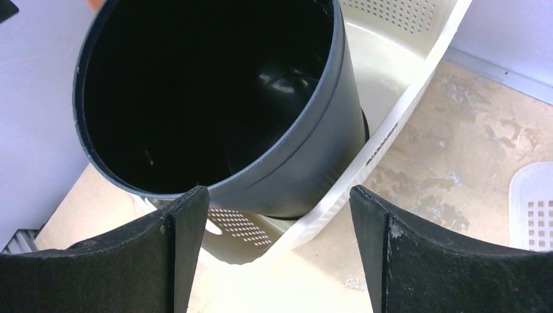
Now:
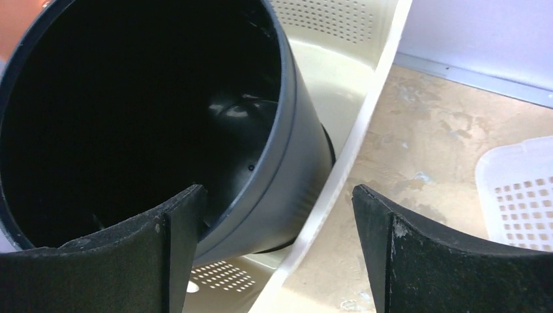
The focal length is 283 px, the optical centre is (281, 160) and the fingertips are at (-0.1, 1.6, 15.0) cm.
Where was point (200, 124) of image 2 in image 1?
[247, 91]
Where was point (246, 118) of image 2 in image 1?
[290, 92]
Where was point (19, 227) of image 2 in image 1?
[93, 145]
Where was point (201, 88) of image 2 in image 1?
[255, 57]
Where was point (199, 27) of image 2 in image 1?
out of view
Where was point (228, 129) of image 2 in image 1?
[271, 100]
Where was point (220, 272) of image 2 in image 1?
[241, 226]
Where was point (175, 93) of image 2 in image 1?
[230, 58]
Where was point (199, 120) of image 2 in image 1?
[247, 86]
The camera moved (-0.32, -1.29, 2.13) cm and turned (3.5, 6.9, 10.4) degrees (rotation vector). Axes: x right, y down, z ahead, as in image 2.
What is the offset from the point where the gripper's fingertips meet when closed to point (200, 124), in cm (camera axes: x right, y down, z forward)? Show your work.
In image 1: (247, 91)
Lens distortion: small
With the camera's turn undone = (247, 91) rotated by (-3.5, -6.9, -10.4) degrees = (202, 118)
Parallax in y = 118 - 124 = -6 px, too small to triangulate
Depth by eye: about 33.4 cm
Right of the camera = (x - centre x) * depth / focal length = (200 - 281) * 33.4 / 283 = -9.6 cm
Down from the camera = (y - centre y) * depth / focal length = (124 - 160) * 33.4 / 283 = -4.2 cm
Offset = (right, down, depth) - fingertips = (-9.6, -4.2, 33.4) - (-0.1, 1.6, 15.0) = (-9.5, -5.8, 18.4) cm
If I closed now, would that point be between the fingertips? no
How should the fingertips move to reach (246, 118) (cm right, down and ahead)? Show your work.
In image 1: (290, 92)
Lens distortion: small
With the camera's turn undone = (290, 92) rotated by (-3.5, -6.9, -10.4) degrees = (245, 112)
Parallax in y = 112 - 118 = -6 px, too small to triangulate
Depth by eye: about 34.6 cm
Right of the camera = (x - centre x) * depth / focal length = (246 - 281) * 34.6 / 283 = -4.3 cm
Down from the camera = (y - centre y) * depth / focal length = (118 - 160) * 34.6 / 283 = -5.1 cm
Offset = (right, down, depth) - fingertips = (-4.3, -5.1, 34.6) - (-0.1, 1.6, 15.0) = (-4.2, -6.7, 19.6) cm
If I closed now, would that point be between the fingertips? no
